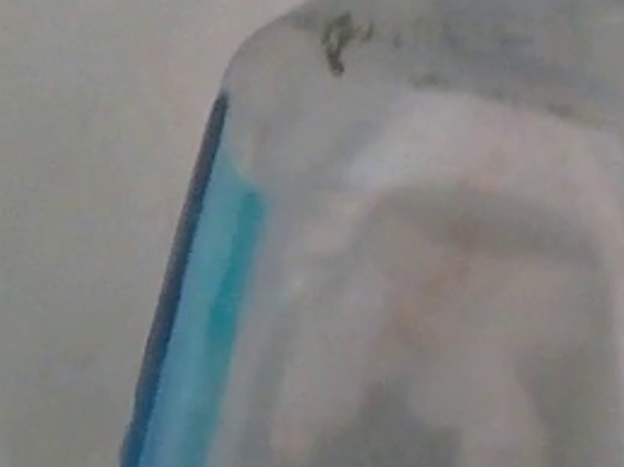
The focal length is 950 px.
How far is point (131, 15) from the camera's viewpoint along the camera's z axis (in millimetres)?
125

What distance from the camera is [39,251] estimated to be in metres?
0.121

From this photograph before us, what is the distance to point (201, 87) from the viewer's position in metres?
0.124

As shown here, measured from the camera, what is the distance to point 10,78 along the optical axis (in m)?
0.124

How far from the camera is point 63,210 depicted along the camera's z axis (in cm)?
12.2

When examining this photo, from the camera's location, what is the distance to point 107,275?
0.120m

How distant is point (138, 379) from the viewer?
11.7 centimetres

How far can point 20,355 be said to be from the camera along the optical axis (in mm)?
119
